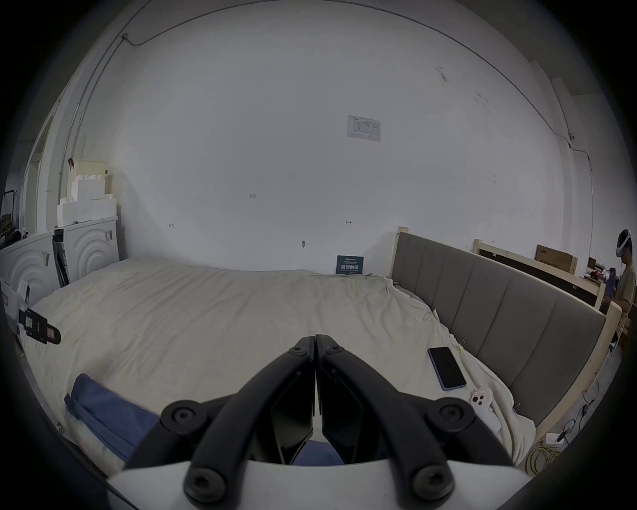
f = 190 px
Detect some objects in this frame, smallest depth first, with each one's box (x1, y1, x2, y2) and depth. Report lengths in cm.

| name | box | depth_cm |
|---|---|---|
| black smartphone | [428, 347, 466, 391] | 35.8 |
| dark blue box | [336, 255, 364, 275] | 122.7 |

